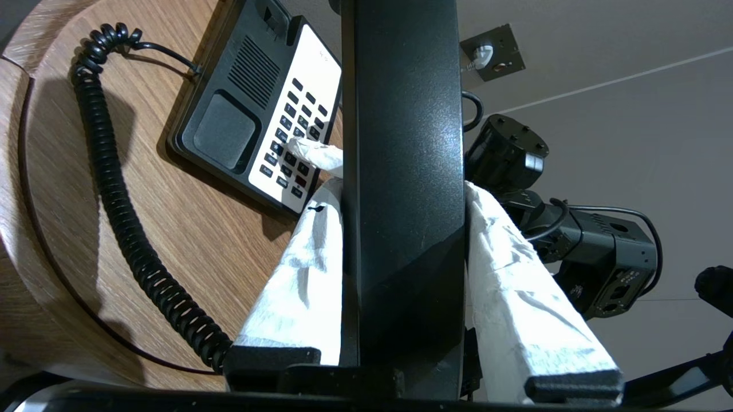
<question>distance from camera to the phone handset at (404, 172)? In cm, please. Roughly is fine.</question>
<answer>10 centimetres</answer>
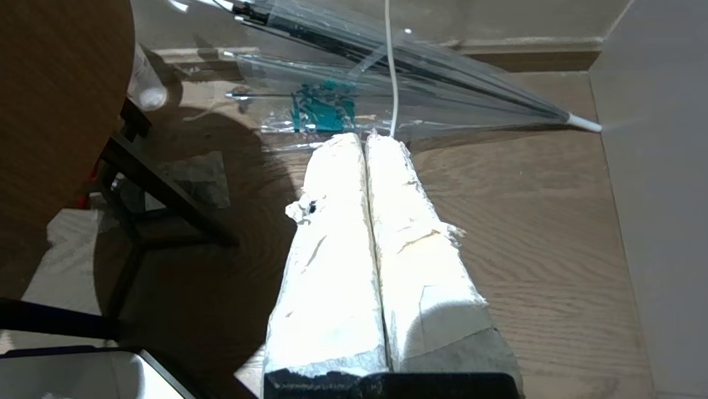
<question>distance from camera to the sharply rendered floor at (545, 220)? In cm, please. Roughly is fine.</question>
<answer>75 centimetres</answer>
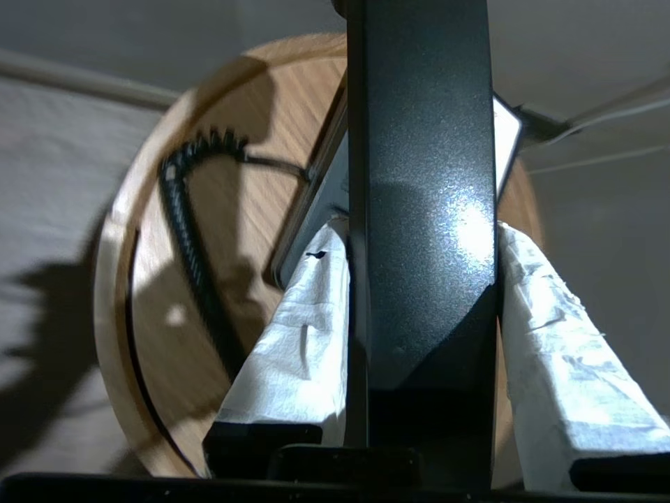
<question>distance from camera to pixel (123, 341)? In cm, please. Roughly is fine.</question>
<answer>28 centimetres</answer>
